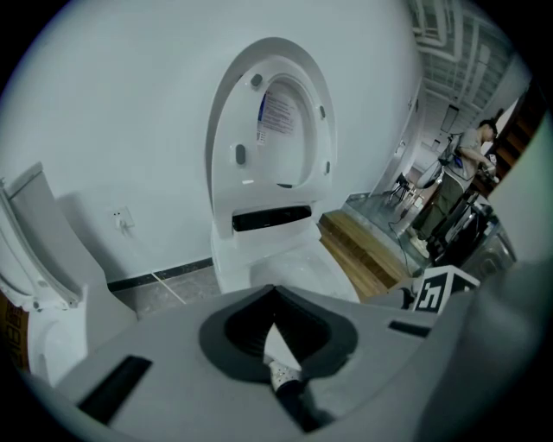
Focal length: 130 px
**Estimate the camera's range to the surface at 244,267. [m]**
~0.342 m

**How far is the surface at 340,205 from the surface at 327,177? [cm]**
~100.9 cm

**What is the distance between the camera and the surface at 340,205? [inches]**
~50.6 in

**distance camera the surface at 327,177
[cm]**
~41.0 cm

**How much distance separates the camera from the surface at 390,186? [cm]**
~294.7 cm

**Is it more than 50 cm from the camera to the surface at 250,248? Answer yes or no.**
No

